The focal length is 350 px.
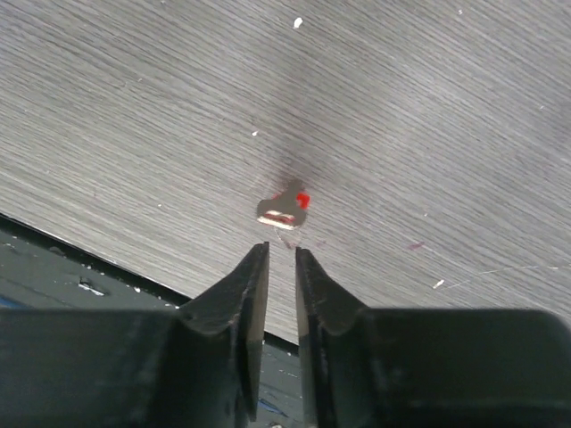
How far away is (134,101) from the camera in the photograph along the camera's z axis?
0.199 m

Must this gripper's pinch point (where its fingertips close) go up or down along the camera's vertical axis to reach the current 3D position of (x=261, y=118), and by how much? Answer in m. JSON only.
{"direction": "up", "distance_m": 0.073}

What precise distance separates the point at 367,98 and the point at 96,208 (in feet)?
0.598

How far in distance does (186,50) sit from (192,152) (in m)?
0.056

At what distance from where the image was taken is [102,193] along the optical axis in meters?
0.222

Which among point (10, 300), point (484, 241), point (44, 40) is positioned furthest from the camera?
point (10, 300)

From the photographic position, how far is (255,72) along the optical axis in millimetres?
191

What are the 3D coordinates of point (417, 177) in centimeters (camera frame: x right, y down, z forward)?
(8.0, -2.2, 21.1)

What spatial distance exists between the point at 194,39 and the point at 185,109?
3.7 cm

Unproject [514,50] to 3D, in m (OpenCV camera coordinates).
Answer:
(0.120, -0.086, 0.182)

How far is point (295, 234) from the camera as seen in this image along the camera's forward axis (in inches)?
9.01

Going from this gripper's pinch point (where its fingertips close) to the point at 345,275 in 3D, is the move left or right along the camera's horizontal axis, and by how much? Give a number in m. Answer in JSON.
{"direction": "right", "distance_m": 0.043}

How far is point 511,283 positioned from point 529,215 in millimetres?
52

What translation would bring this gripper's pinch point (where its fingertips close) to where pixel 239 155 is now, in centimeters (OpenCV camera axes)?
(-2.5, -5.3, 6.0)

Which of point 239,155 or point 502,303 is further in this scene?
point 502,303

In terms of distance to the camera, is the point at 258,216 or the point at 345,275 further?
the point at 345,275

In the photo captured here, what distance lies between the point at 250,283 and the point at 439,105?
6.19 inches

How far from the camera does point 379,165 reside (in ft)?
0.686

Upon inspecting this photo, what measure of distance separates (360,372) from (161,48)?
0.199m

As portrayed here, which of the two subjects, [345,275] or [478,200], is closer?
[478,200]

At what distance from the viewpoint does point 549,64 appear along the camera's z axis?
0.603ft

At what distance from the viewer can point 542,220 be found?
0.219 meters

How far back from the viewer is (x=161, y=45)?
0.187 metres

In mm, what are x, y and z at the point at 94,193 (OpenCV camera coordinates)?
(-123, -13, 222)

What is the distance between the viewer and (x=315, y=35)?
183 millimetres

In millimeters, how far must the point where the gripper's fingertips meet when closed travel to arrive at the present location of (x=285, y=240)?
81

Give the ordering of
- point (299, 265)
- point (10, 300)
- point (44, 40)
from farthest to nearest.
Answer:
point (10, 300)
point (44, 40)
point (299, 265)
